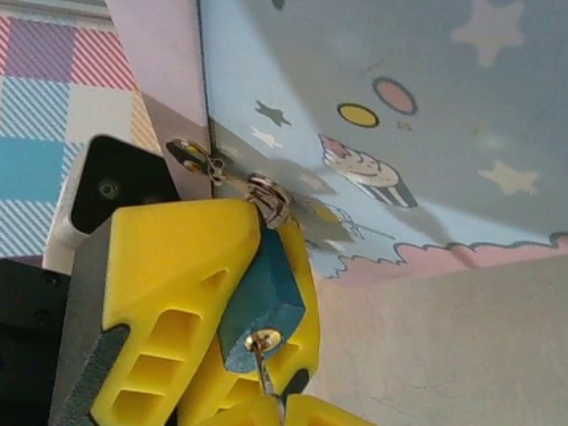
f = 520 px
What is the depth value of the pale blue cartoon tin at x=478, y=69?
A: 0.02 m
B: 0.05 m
B
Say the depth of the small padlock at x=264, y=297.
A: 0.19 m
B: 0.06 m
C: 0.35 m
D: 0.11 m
D
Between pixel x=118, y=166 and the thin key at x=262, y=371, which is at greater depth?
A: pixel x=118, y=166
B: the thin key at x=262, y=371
A
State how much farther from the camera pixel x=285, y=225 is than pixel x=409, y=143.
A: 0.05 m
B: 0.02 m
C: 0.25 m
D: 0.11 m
A
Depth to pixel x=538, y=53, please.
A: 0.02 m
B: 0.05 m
B
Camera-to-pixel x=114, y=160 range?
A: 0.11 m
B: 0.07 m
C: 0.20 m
C
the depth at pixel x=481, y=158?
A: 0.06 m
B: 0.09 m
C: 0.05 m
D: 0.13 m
A
